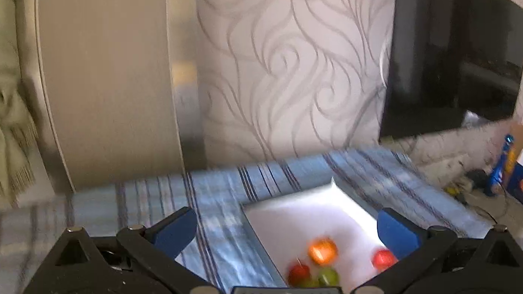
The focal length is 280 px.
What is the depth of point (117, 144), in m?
0.508
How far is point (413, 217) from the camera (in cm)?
43.6
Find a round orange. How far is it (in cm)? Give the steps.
Location: (322, 250)
Edge pixels: (313, 261), (333, 241)
Span in pixels = √((333 - 313)² + (261 - 241)²) = 28 px
Real span ≈ 3.6 cm
Distance from the camera = focal length × real span / span in pixels = 280 × 3.6 / 28 = 36.0 cm
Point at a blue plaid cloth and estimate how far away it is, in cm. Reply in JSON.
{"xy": [222, 255], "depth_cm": 35.9}
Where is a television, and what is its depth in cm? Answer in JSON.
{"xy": [459, 37], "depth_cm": 68.9}
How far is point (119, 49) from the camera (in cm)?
43.9
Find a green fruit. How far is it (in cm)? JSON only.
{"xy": [328, 277], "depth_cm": 30.2}
